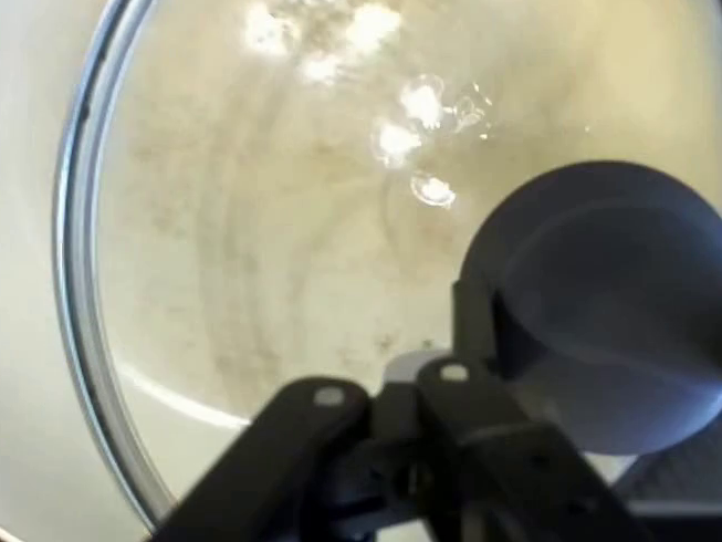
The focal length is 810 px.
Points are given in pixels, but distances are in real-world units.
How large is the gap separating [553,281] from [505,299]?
1.0 cm

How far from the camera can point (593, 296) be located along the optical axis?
0.508ft

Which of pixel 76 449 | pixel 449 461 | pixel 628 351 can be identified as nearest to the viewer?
pixel 449 461

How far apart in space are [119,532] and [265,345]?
0.248 ft

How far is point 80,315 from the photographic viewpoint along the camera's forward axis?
0.741ft

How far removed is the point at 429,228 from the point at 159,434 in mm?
123

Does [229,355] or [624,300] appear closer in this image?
[624,300]

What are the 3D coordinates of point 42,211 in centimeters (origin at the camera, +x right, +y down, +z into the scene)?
(-11.0, -2.1, 30.2)

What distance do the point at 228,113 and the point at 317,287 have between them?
2.64 inches

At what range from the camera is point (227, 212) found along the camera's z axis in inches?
11.51

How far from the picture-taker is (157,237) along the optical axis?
298 mm

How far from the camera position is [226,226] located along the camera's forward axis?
0.293m

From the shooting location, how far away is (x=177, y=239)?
11.68 inches

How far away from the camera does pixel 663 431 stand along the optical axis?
155mm

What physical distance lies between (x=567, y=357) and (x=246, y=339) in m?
0.168

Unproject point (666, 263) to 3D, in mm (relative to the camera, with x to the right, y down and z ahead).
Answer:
(60, -1, 153)

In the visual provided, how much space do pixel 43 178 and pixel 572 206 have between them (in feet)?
0.690

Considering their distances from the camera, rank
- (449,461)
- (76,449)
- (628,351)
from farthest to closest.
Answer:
1. (76,449)
2. (628,351)
3. (449,461)

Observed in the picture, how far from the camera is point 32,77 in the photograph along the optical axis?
0.297 metres

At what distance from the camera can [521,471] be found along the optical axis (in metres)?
0.092

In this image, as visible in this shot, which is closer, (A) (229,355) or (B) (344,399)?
(B) (344,399)

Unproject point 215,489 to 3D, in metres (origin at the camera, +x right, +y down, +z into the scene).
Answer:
(-0.017, 0.026, 0.101)
